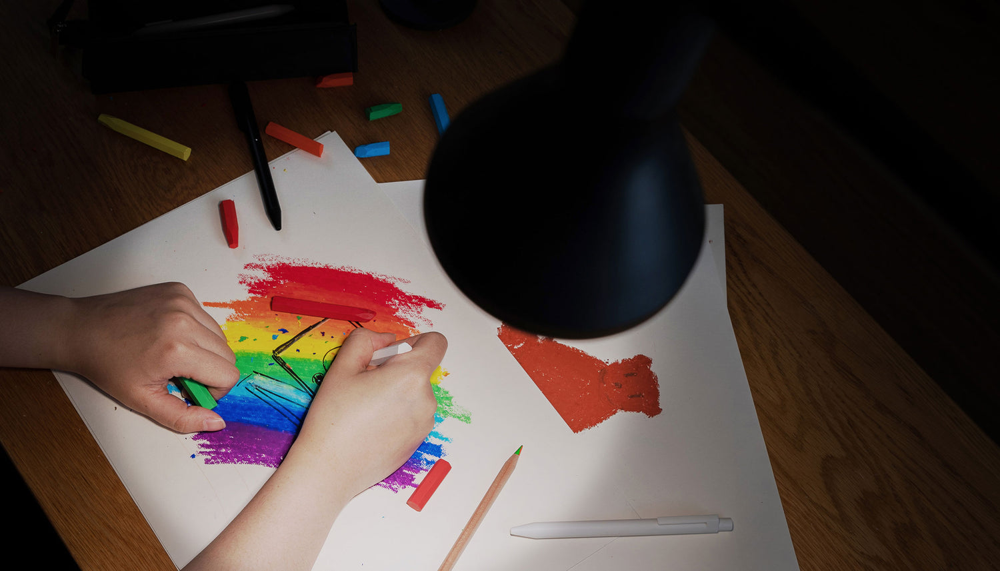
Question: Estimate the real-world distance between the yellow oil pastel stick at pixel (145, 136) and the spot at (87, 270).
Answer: A string stretched from the yellow oil pastel stick at pixel (145, 136) to the spot at (87, 270) would measure 9.9 centimetres.

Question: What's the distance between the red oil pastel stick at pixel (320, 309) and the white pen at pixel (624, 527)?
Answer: The direct distance between the red oil pastel stick at pixel (320, 309) and the white pen at pixel (624, 527) works out to 23.6 centimetres.

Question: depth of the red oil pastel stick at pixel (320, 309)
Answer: Judging by eye, the red oil pastel stick at pixel (320, 309) is 46.7 centimetres from the camera.

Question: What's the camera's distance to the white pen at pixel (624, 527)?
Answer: The white pen at pixel (624, 527) appears at a camera distance of 43.0 centimetres.

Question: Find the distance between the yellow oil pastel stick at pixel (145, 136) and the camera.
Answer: The yellow oil pastel stick at pixel (145, 136) appears at a camera distance of 49.0 centimetres.

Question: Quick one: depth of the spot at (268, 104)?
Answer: The depth of the spot at (268, 104) is 50.9 centimetres.

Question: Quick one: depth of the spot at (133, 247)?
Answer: Seen from the camera, the spot at (133, 247) lies at a depth of 47.0 centimetres.

